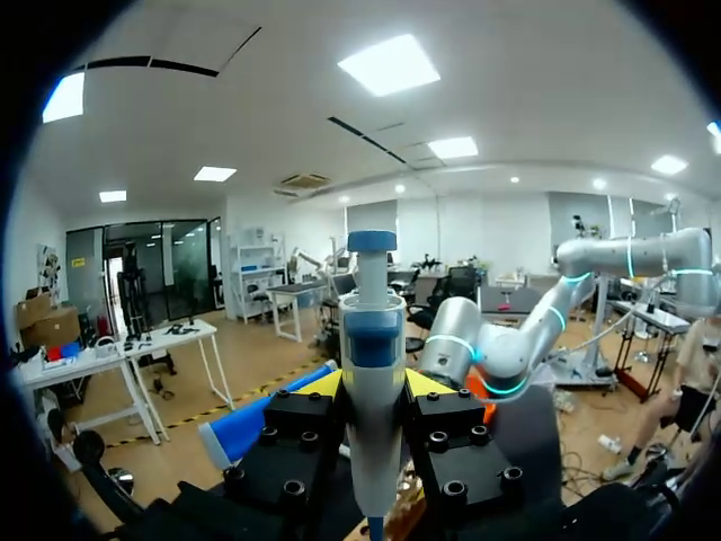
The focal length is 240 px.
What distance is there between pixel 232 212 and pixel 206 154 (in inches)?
83.55

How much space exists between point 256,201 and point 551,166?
5692 millimetres

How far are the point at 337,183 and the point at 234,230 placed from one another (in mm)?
2327

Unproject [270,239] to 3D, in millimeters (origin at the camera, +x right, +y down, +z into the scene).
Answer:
(-2219, -929, 4917)

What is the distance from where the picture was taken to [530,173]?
308.5 cm

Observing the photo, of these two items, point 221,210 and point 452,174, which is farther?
point 221,210

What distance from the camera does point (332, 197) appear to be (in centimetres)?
526.8

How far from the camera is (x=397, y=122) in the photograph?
7.147ft

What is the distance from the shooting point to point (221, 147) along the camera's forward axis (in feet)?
7.048

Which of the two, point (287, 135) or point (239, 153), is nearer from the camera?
point (287, 135)

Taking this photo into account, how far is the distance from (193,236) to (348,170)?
4096 mm

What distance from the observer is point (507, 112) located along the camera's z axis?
1662 millimetres

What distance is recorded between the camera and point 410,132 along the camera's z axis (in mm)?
2423

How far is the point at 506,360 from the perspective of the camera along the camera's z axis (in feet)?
1.158

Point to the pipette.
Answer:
[371,373]

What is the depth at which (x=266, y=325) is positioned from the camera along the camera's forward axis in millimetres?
4027

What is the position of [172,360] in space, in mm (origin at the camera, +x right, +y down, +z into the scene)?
(-2699, 1069, 2287)

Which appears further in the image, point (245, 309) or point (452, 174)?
point (245, 309)
